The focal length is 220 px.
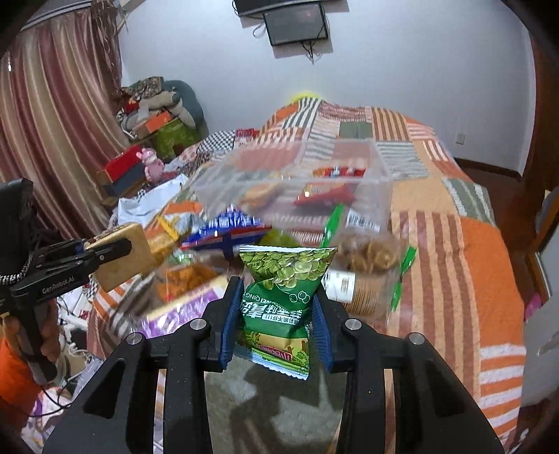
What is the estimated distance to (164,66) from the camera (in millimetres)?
1325

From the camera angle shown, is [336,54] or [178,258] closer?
[178,258]

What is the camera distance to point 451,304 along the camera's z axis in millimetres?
146

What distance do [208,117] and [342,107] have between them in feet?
4.497

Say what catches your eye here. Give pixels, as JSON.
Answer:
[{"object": "clear plastic box", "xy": [297, 175]}]

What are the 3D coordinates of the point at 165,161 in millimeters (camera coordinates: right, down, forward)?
(-827, -538, 1458)

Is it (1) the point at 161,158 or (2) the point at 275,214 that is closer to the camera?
(2) the point at 275,214

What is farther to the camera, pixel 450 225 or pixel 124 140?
pixel 124 140

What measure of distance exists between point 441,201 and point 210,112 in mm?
1860

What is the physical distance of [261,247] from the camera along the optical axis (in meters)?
0.120

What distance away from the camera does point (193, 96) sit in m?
1.465

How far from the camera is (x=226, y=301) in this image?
9.3 centimetres

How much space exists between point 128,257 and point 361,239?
235mm

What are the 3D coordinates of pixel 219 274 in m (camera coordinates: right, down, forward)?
(-0.056, 0.044, 0.216)

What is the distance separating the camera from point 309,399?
123 mm

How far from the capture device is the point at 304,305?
9.7 centimetres

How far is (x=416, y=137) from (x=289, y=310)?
2.190 ft

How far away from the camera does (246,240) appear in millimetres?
221
